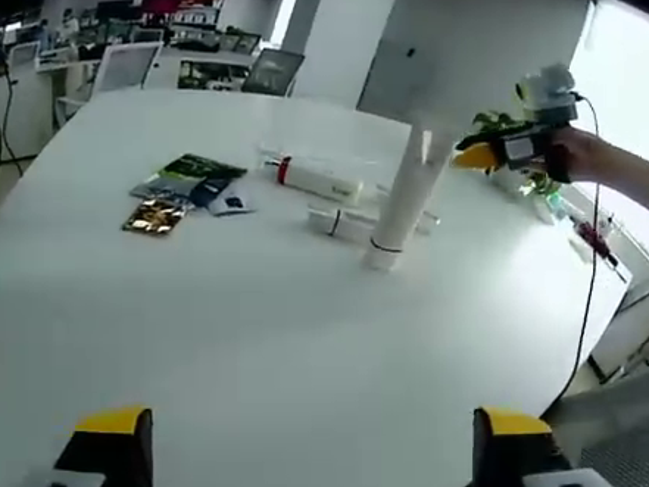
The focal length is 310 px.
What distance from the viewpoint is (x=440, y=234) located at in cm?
50.1

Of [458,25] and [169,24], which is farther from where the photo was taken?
[169,24]

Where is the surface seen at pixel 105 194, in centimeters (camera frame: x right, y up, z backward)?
(-29.3, 7.3, -33.9)

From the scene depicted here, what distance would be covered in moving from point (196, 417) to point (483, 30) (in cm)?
346.4

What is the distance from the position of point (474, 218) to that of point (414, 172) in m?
0.41

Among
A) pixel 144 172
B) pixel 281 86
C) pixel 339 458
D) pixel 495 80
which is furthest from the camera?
pixel 495 80

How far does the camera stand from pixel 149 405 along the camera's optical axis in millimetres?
170

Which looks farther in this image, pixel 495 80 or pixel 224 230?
pixel 495 80

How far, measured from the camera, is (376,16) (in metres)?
2.40

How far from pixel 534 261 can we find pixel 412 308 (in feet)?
1.45

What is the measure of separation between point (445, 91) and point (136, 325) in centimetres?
331.1

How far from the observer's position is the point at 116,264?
0.26 metres

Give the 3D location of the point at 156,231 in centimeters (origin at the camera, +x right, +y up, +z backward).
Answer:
(-18.6, 1.6, -30.9)

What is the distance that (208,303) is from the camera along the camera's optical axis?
0.26 meters

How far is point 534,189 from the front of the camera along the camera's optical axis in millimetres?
935

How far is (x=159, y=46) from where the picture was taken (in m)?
1.34

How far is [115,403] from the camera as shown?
0.16 metres

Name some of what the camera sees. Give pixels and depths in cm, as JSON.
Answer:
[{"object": "red cap", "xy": [283, 171], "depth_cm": 46.5}, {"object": "white table", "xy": [281, 361], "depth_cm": 23.4}, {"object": "gold sachet", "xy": [153, 218], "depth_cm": 32.4}, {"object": "thin tube", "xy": [348, 221], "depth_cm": 38.8}, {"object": "tall white tube", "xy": [403, 199], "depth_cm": 31.6}]
